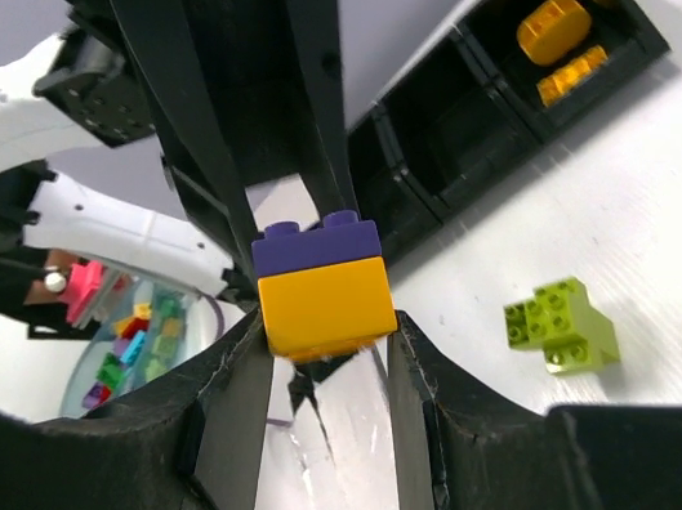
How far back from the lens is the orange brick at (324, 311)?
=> approximately 4.8 inches
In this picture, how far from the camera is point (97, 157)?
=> approximately 30.1 inches
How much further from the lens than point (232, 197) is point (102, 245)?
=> approximately 12.8 inches
